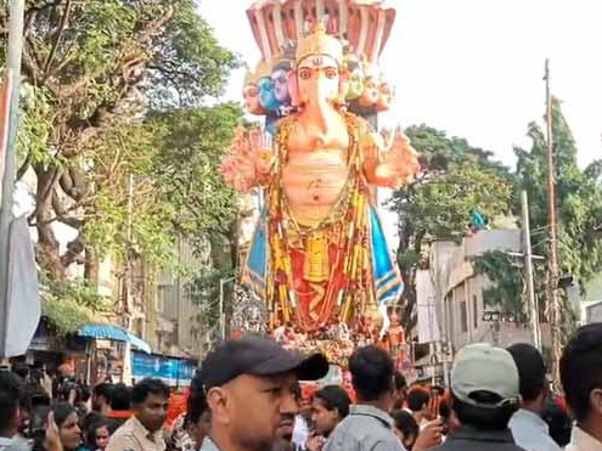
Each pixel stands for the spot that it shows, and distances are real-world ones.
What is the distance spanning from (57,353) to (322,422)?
52.9 feet

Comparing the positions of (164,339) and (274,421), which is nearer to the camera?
(274,421)

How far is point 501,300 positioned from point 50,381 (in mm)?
17447

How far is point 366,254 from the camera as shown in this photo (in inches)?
810

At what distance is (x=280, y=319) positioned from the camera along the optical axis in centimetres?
2043

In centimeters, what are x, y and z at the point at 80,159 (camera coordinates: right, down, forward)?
(-507, -151, 2063)

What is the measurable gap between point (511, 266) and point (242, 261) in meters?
9.39

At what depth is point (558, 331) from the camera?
71.4 feet

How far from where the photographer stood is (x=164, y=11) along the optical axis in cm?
2109

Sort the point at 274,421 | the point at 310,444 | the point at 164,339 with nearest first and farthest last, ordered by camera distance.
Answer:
1. the point at 274,421
2. the point at 310,444
3. the point at 164,339

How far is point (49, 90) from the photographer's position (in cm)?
1852

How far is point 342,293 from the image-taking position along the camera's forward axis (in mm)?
20370

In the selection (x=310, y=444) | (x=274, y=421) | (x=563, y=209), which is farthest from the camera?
(x=563, y=209)

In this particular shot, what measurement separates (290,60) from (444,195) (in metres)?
13.6

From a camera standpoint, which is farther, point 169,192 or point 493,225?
point 493,225

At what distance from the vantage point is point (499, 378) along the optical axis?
107 inches

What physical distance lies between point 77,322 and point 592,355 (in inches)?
610

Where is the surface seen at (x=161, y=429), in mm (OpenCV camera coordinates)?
(-883, 1289, 5673)

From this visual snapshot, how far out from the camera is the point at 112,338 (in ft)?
66.2

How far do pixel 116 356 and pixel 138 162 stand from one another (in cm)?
660

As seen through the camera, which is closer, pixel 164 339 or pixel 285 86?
pixel 285 86

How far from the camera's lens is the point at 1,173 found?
271 inches

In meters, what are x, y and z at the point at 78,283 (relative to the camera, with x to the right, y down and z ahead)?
(-5.10, 1.34, 20.56)
